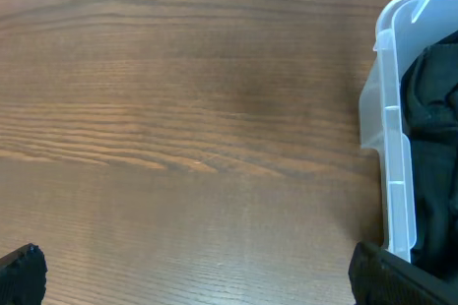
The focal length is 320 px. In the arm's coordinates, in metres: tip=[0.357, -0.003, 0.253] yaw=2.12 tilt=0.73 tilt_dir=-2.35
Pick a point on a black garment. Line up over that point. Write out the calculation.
Black garment: at (451, 86)
Spot straight below the gripper: (240, 237)
Gap right in the picture ~ 0.177 m
Gap up in the picture ~ 0.122 m
Picture right, in the arm's axes = (cos(yaw), sin(yaw)) = (cos(2.12), sin(2.12)) = (-0.522, 0.853)
Picture up, in the arm's axes = (-sin(yaw), cos(yaw)) = (-0.853, -0.522)
Move = gap right * picture right + gap up * picture up = 0.177 * (-0.522, 0.853) + 0.122 * (-0.853, -0.522) = (-0.196, 0.087) m
Target = tip + move = (0.357, -0.003) + (-0.196, 0.087) = (0.161, 0.084) m
Distance to move = sqrt((-0.196)**2 + 0.087**2) = 0.214 m
Lined up to begin with (within 0.02 m)? 0.214 >= 0.02, so no
